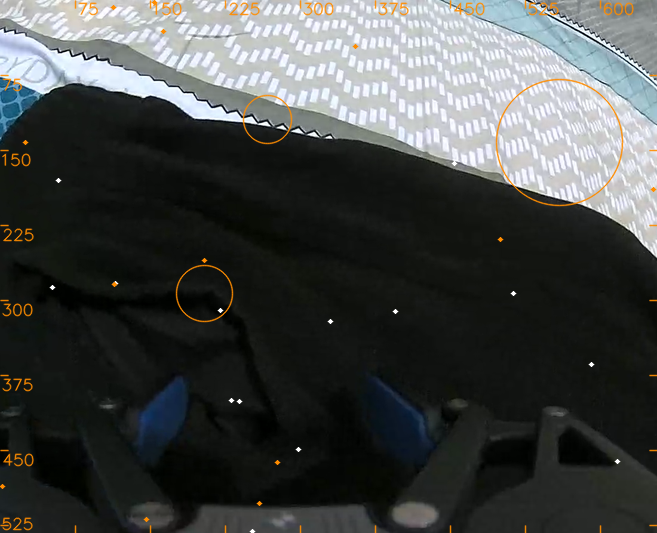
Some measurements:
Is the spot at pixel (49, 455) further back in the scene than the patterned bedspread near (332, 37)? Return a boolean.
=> false
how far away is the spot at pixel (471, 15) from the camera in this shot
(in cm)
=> 41.8
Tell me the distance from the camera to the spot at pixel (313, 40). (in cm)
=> 30.8
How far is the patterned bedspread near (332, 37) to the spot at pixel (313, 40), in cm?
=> 1.9
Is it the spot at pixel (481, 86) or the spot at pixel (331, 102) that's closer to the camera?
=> spot at pixel (331, 102)
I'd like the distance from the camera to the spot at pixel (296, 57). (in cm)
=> 29.4
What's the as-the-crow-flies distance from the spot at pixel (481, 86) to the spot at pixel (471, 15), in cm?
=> 14.4
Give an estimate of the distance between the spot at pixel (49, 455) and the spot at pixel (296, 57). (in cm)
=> 29.3
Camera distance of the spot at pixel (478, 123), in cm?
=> 31.9
